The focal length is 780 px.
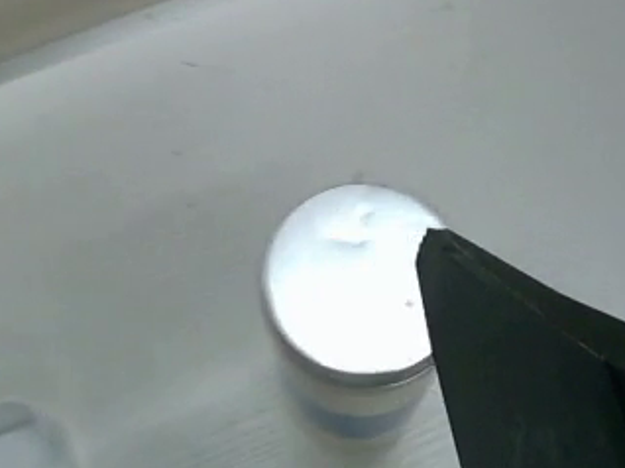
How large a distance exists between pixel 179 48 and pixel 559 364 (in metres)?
0.378

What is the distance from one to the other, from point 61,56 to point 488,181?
0.250m

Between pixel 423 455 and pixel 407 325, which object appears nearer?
pixel 407 325

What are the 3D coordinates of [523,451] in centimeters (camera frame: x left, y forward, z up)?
(-2.6, 10.5, -2.7)

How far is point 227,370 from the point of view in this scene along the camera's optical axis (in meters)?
0.363

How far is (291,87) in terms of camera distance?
0.423m

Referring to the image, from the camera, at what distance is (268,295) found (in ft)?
0.733

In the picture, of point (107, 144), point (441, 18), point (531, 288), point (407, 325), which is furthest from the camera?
point (441, 18)

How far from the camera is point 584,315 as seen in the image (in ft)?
0.346

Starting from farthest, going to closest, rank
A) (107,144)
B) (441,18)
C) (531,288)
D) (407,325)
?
(441,18) → (107,144) → (407,325) → (531,288)

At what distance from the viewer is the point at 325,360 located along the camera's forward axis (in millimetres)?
215

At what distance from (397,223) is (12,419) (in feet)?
0.726

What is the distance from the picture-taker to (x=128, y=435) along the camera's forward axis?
1.153 feet

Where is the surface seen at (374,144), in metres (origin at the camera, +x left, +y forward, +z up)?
(-0.032, 0.408, 0.047)

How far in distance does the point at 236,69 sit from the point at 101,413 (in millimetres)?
197

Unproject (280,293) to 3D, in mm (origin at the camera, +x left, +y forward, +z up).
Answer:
(10, 223, -17)

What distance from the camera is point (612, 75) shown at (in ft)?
1.386

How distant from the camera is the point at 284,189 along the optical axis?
15.68 inches

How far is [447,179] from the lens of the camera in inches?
15.72

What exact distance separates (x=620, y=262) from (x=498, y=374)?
29.3 cm

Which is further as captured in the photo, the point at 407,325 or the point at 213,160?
the point at 213,160

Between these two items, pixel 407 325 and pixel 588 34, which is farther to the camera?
pixel 588 34

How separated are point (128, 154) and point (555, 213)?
21.9 cm
